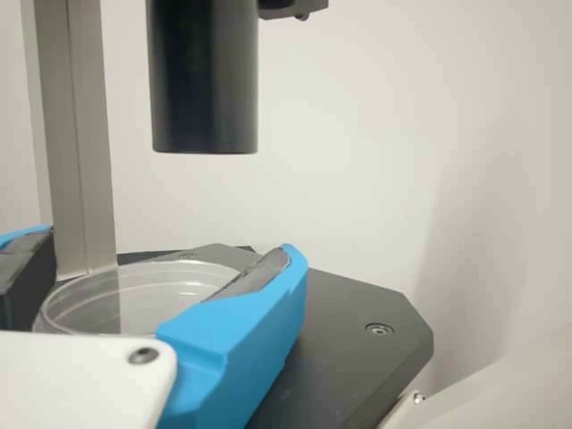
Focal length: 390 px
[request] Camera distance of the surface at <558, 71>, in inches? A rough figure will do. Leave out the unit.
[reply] 22
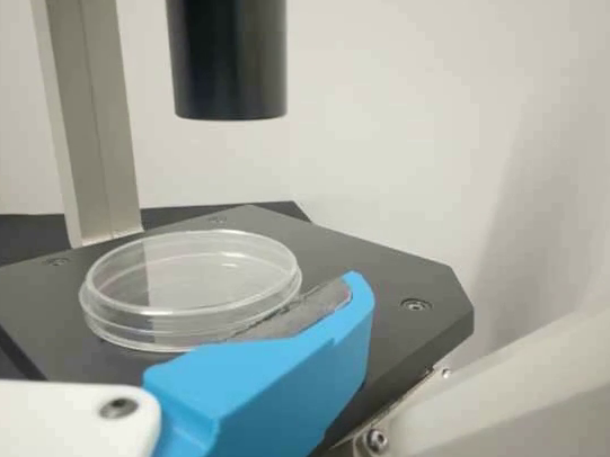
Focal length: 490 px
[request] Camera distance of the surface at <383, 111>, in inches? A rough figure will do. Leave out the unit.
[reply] 34
